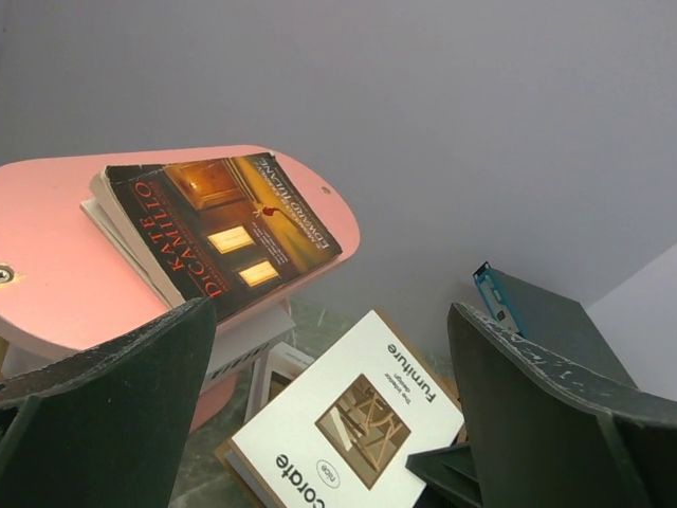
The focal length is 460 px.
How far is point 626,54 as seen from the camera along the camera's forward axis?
2.233 ft

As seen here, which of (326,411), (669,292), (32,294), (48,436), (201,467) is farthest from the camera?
(669,292)

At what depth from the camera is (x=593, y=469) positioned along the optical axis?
0.061 m

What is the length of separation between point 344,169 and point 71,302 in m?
0.569

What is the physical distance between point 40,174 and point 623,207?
0.936 metres

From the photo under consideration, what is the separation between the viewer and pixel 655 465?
1.97 inches

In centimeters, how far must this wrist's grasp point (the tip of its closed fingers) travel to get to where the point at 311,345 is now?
76.6

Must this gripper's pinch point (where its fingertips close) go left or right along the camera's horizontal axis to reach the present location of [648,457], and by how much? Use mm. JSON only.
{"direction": "right", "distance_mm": 38}

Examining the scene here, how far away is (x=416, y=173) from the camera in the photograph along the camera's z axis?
0.797 metres

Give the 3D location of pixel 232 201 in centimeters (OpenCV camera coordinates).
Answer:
(-9.0, -4.4, 39.1)

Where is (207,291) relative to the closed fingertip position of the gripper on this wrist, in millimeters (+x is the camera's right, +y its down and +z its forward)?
(-88, 8, 168)

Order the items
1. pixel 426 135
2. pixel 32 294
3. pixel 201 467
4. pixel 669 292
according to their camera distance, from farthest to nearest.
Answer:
pixel 669 292 > pixel 426 135 > pixel 201 467 > pixel 32 294

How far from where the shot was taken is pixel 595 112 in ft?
2.425

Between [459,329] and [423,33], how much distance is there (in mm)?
624

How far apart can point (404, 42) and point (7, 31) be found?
0.545 m

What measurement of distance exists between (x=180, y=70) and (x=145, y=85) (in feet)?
0.194

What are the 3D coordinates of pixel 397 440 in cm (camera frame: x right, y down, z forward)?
(5.6, 17.8, 43.2)

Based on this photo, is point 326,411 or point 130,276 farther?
point 326,411

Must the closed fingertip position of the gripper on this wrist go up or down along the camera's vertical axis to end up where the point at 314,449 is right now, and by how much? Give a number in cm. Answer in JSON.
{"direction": "down", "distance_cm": 14.8}

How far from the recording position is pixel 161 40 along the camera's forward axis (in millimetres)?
641

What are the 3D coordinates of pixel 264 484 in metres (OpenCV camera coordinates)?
(-0.057, 0.179, 0.355)

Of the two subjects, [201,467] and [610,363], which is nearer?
[201,467]

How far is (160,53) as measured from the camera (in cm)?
65.1

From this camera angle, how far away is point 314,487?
0.371 meters

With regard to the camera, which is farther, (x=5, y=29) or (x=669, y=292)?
(x=669, y=292)

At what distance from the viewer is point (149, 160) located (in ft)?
1.227

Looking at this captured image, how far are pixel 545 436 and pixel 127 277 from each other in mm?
286
